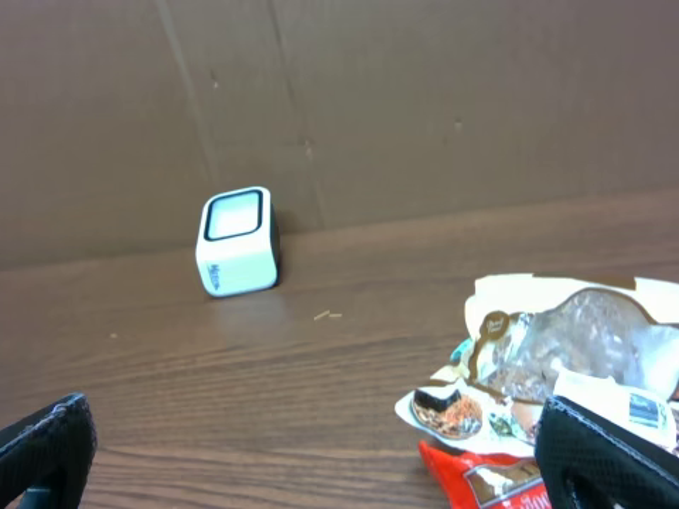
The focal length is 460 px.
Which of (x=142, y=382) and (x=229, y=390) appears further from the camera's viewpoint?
(x=142, y=382)

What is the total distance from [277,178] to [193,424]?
0.37m

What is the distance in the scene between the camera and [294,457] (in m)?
0.31

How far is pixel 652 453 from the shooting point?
7.1 centimetres

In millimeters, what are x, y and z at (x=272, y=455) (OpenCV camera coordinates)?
(-47, 140, 316)

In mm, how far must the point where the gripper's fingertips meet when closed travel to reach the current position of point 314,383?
286

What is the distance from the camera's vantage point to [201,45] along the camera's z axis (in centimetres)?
56.6

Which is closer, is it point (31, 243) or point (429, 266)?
point (429, 266)

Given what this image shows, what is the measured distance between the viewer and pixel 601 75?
51.0cm

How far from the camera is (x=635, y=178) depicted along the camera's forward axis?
55.3 cm

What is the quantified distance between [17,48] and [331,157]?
0.47 meters

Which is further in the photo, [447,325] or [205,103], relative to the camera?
[205,103]

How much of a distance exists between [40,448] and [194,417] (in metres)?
0.31

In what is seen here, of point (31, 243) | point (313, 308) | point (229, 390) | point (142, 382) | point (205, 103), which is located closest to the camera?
point (229, 390)

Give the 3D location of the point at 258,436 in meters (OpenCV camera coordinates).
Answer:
(-0.060, 0.134, 0.334)

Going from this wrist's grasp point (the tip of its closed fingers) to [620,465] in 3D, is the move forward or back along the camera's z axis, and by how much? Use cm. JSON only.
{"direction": "back", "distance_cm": 2.3}

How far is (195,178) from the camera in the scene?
0.66 meters

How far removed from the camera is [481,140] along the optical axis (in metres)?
0.56

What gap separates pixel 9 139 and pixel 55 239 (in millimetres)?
175

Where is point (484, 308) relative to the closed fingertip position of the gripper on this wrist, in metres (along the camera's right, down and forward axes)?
(0.111, 0.006, 0.248)

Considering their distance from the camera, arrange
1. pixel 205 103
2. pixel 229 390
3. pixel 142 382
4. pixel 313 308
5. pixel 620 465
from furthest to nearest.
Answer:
pixel 205 103, pixel 313 308, pixel 142 382, pixel 229 390, pixel 620 465

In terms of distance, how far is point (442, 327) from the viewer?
0.41 metres

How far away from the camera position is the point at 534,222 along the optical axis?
1.780 feet

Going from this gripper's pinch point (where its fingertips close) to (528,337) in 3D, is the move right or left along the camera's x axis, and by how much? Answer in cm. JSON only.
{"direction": "right", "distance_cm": 12.7}

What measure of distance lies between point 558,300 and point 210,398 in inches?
11.05

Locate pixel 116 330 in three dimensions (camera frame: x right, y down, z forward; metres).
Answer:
(-0.258, 0.088, 0.516)

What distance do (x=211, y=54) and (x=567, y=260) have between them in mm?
476
